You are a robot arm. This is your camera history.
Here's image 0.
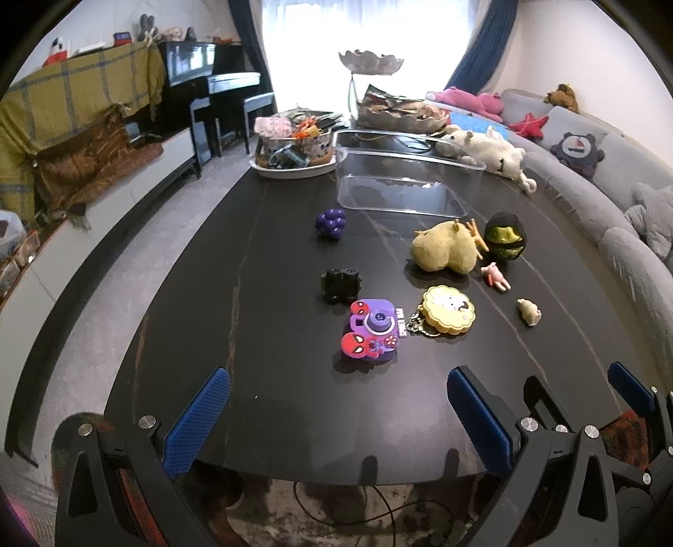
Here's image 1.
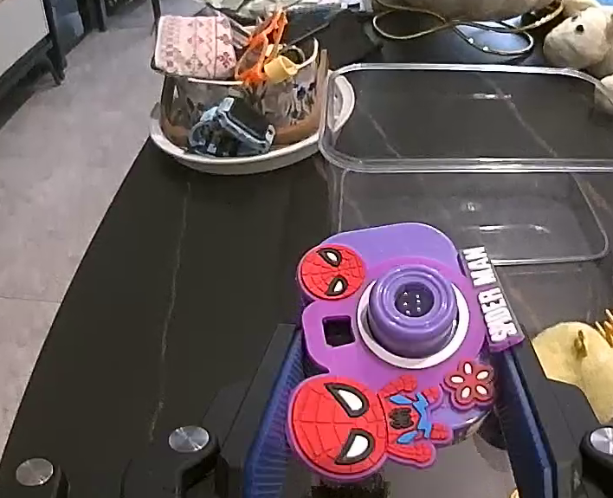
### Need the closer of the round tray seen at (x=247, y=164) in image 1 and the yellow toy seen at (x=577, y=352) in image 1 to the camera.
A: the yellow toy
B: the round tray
A

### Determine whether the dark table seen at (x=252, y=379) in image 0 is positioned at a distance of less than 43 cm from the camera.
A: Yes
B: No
A

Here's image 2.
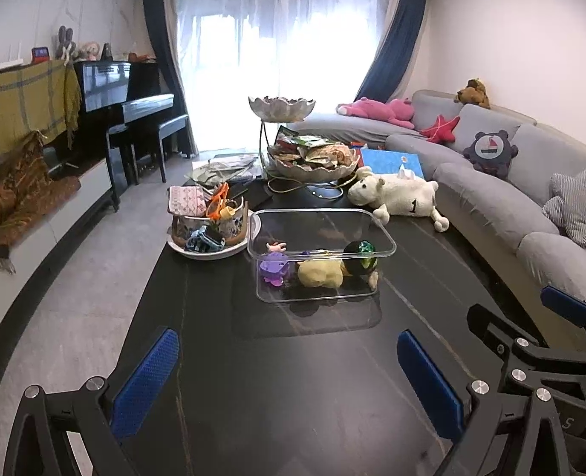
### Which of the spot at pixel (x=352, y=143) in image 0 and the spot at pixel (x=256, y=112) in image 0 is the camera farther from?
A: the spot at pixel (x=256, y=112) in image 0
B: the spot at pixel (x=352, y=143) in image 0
A

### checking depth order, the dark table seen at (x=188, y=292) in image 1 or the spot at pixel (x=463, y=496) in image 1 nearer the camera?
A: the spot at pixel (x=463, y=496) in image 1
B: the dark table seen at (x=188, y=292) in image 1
A

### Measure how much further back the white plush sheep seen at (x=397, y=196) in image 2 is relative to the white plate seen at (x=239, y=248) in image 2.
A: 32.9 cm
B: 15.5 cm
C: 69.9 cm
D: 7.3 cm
B

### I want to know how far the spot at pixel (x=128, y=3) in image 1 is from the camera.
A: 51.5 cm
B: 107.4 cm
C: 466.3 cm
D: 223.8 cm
D

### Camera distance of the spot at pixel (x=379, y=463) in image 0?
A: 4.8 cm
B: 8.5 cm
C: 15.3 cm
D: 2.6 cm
C

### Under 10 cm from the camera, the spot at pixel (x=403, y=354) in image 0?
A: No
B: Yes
A

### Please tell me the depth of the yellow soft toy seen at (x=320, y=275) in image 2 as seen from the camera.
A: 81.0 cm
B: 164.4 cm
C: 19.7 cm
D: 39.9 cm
D

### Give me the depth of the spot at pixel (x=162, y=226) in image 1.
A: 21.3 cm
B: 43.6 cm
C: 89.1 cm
B

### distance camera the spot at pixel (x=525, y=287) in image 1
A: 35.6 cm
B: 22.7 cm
A

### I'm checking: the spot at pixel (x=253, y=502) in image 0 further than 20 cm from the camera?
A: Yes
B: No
A

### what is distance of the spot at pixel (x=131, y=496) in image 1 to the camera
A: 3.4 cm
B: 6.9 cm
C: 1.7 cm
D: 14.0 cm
B

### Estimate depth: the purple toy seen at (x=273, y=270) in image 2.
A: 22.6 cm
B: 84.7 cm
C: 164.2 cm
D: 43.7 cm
D

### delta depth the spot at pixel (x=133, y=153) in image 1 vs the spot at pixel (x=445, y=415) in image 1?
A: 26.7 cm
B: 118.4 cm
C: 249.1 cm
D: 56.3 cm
B

